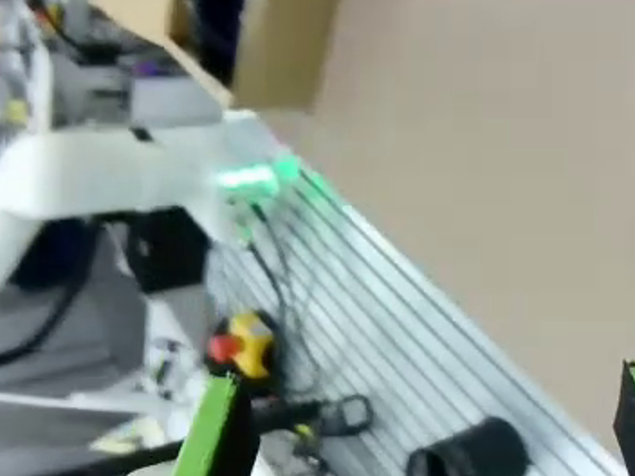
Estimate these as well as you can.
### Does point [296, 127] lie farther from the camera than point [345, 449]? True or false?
False.

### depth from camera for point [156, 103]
248.8 centimeters.

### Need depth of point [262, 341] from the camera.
99.9 centimeters.

